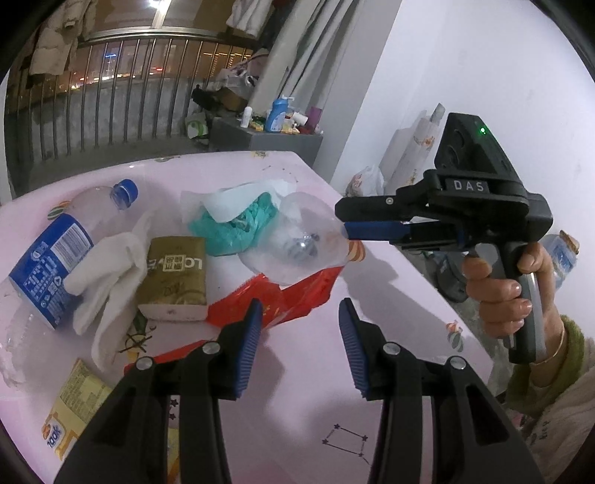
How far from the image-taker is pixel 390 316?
0.803 feet

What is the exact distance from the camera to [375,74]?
3.334 feet

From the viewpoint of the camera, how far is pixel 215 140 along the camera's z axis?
43.63 inches

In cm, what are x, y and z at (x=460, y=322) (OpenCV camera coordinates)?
(25.1, 10.9, 27.5)

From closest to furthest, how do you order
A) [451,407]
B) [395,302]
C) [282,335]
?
1. [451,407]
2. [282,335]
3. [395,302]

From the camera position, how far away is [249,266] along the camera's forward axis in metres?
0.23

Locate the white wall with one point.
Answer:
[465, 75]

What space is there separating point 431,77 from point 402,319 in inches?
75.08

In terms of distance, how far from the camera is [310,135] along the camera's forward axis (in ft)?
3.90

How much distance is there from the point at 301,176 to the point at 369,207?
1.097 ft

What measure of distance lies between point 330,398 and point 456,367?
0.13m

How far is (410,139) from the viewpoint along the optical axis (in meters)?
1.43

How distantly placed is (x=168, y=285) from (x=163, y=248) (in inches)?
1.62

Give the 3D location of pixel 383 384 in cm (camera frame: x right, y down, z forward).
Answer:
(2.8, 4.3, 6.1)

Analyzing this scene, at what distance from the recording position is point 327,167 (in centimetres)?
147.5

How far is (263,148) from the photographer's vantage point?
102.2cm

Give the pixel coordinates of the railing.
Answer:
(112, 93)

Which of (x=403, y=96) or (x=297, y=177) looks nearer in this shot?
(x=297, y=177)

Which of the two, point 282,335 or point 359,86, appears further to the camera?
point 359,86
